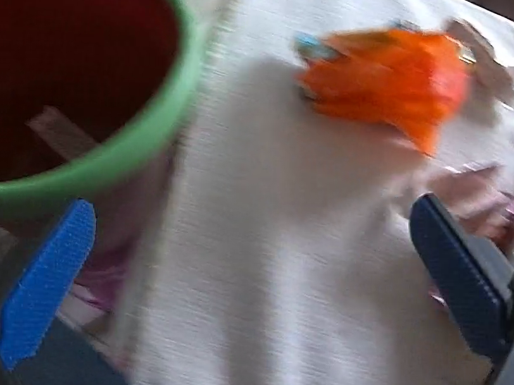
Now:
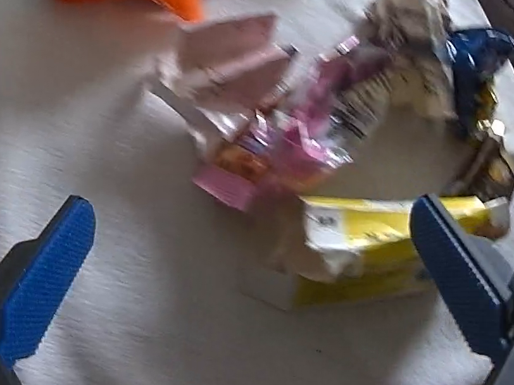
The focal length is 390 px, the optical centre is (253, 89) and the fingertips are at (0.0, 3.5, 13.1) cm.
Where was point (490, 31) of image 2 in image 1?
out of view
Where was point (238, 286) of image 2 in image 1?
[444, 376]
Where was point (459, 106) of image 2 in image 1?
out of view
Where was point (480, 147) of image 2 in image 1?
out of view
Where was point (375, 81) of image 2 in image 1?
out of view
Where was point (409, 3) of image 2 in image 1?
out of view
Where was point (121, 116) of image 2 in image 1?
[371, 232]
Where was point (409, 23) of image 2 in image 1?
out of view
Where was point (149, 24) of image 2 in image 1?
[389, 148]
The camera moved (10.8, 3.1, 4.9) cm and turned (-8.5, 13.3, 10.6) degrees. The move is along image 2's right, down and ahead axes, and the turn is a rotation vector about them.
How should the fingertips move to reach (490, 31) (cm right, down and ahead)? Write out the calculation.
Match in image 1: out of view, so can't triangulate
Estimated depth ≈ 28.6 cm
Right of the camera ≈ 20.2 cm
Down from the camera ≈ -4.9 cm
From the fingertips = (right, down, depth) - fingertips = (20.2, -4.9, 28.6) - (0.0, 3.5, 13.1) = (20.2, -8.4, 15.5) cm
Would closing now pinch that exact spot? no
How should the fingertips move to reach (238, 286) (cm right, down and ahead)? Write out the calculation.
Match in image 1: (444, 376)
Lens distortion: too large to triangulate
Estimated depth ≈ 17.8 cm
Right of the camera ≈ -0.8 cm
Down from the camera ≈ 9.9 cm
From the fingertips = (right, down, depth) - fingertips = (-0.8, 9.9, 17.8) - (0.0, 3.5, 13.1) = (-0.8, 6.4, 4.7) cm
Would closing now pinch that exact spot? no
